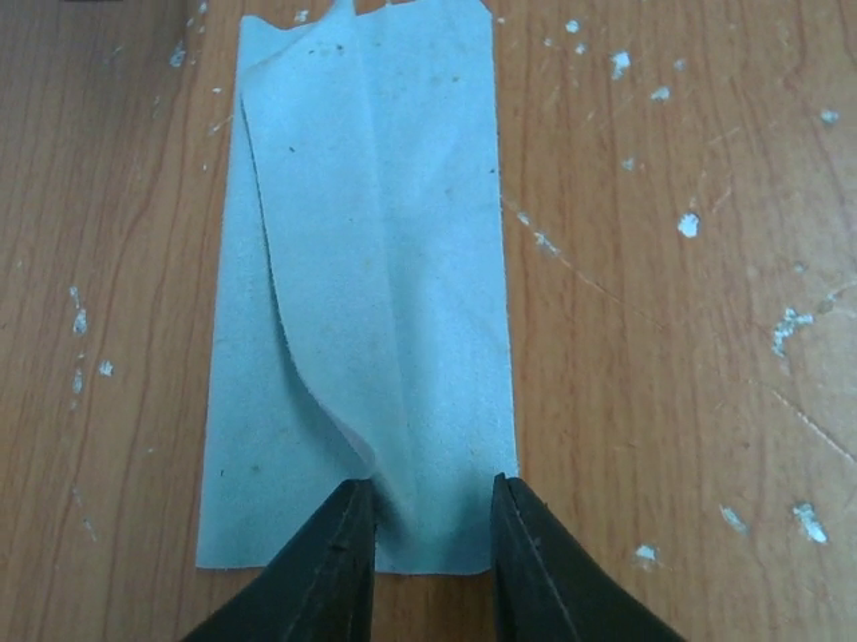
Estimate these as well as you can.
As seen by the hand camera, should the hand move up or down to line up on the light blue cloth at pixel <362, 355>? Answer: Up
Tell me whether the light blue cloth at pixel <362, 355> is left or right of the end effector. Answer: Left
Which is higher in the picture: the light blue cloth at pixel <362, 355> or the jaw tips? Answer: The light blue cloth at pixel <362, 355>
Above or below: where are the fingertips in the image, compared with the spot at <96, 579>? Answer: Above
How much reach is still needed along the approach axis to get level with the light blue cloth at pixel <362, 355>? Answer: 2.8 cm
